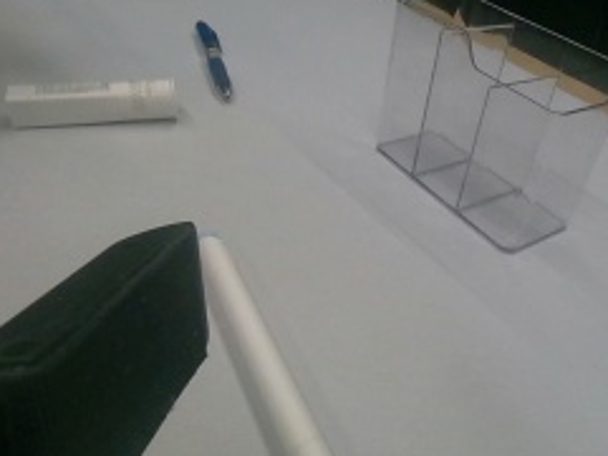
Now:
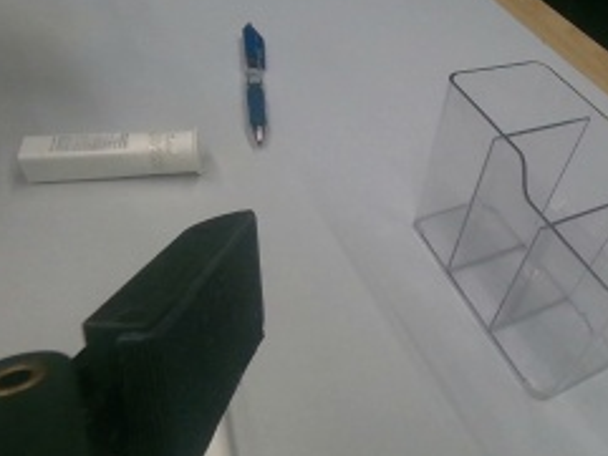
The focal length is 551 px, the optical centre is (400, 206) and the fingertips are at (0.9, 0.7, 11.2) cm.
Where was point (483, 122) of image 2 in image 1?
[431, 21]
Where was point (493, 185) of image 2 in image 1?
[444, 73]
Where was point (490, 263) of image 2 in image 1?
[447, 170]
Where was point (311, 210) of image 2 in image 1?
[283, 142]
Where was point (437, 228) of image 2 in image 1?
[397, 149]
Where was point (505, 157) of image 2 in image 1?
[452, 44]
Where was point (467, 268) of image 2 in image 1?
[429, 173]
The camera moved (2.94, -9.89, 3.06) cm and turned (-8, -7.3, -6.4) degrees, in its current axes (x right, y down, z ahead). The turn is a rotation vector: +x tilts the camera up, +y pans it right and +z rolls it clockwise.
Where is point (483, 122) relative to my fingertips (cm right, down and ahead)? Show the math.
Match in image 1: (431, 21)
Lens distortion: small
Corrected for the turn = (431, 21) rotated by (8, 7.3, 6.4) degrees = (533, -65)
Disparity in y = -65 − 122 = -187 px
Pixels from centre = -65 − 206 = -271 px
Depth = (focal length × move down − pixels from centre × move ahead) / disparity = (551 × (-9.89) − (-271) × 3.06) / (-187) = (-5449.39 − (-829.26)) / (-187) = -4620.13 / (-187) = 24.7 cm
Right of the camera = (x − centre x) × depth / focal length = (483 − 400) × 24.7 / 551 = 3.7 cm
Down from the camera = (y − centre y) × depth / focal length = (122 − 206) × 24.7 / 551 = -3.8 cm
Offset = (right, down, depth) − fingertips = (3.7, -3.8, 24.7) − (0.9, 0.7, 11.2) = (2.8, -4.5, 13.5) cm
Would the fingertips close on that exact spot? no
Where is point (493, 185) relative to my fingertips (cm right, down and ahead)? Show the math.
Match in image 1: (444, 73)
Lens distortion: small
Corrected for the turn = (444, 73) rotated by (8, 7.3, 6.4) degrees = (540, -5)
Disparity in y = -5 − 185 = -190 px
Pixels from centre = -5 − 206 = -211 px
Depth = (focal length × move down − pixels from centre × move ahead) / disparity = (551 × (-9.89) − (-211) × 3.06) / (-190) = (-5449.39 − (-645.66)) / (-190) = -4803.73 / (-190) = 25.3 cm
Right of the camera = (x − centre x) × depth / focal length = (493 − 400) × 25.3 / 551 = 4.3 cm
Down from the camera = (y − centre y) × depth / focal length = (185 − 206) × 25.3 / 551 = -1.0 cm
Offset = (right, down, depth) − fingertips = (4.3, -1.0, 25.3) − (0.9, 0.7, 11.2) = (3.4, -1.7, 14.1) cm
Would the fingertips close on that exact spot? no
